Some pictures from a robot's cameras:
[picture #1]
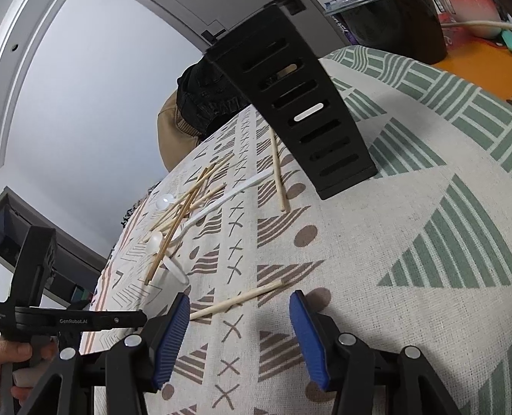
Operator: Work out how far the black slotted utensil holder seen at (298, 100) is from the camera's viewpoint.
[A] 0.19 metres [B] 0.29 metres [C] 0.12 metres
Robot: C
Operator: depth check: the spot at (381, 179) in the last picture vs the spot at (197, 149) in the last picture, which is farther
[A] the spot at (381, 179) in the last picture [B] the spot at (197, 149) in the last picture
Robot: B
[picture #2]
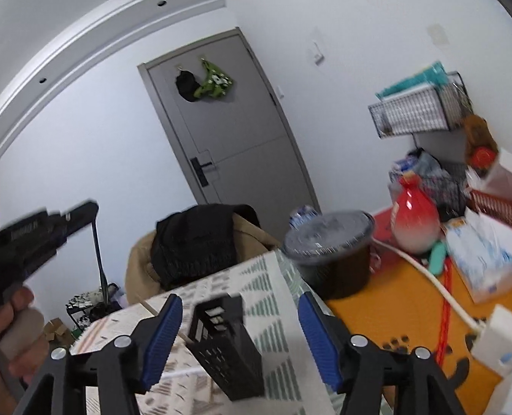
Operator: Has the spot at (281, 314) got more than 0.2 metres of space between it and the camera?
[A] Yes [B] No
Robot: A
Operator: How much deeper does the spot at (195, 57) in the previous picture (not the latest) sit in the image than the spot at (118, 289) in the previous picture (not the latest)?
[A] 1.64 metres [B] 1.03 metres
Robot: B
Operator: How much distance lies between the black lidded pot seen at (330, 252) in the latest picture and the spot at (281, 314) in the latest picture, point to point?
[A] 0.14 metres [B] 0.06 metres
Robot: A
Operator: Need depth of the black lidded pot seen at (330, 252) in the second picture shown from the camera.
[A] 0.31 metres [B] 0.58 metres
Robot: A
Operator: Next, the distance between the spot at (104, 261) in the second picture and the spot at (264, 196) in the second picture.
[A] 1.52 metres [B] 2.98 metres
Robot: A
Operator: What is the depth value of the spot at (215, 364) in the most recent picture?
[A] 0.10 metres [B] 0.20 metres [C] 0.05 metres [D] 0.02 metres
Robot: B
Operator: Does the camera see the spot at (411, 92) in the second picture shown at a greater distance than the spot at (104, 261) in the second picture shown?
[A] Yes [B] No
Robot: B
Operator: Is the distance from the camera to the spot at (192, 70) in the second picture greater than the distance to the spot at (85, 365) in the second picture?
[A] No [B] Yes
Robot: B
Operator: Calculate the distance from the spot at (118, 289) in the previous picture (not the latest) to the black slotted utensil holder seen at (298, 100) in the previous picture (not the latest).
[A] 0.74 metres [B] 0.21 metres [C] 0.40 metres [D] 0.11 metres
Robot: C
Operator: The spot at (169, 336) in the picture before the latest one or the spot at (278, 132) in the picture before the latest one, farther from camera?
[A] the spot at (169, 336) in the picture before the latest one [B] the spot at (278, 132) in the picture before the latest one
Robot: B
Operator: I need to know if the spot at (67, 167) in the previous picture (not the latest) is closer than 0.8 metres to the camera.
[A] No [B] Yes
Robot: A
